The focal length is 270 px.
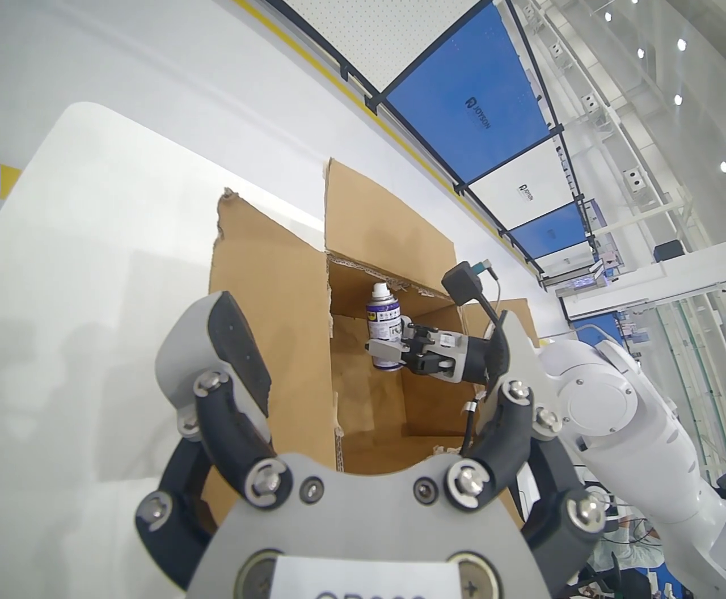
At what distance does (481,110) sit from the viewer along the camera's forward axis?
2262 millimetres

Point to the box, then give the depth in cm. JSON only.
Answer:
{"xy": [374, 216], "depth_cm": 35.0}

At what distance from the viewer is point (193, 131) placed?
1.038 m

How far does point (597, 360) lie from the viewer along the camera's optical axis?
0.912ft

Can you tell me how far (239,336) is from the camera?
10.3 centimetres

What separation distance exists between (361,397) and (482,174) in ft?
10.433

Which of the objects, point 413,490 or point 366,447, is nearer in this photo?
point 413,490

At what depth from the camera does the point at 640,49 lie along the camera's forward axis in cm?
379.6

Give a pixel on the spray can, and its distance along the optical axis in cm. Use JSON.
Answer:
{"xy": [385, 318], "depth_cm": 34.7}

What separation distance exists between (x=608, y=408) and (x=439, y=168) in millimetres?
3062

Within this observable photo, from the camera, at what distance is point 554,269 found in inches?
194.63

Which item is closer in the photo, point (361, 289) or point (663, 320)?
point (361, 289)

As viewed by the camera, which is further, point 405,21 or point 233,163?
point 405,21

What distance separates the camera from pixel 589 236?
13.543ft

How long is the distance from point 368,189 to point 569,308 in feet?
21.126

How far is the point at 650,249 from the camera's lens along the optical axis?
4.470 m

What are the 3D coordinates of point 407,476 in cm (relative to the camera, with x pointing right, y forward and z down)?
(0.8, 6.1, 4.0)

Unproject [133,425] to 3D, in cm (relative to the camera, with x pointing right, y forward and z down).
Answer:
(-23.3, 25.2, 12.4)

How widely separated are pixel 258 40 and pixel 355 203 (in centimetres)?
186.2
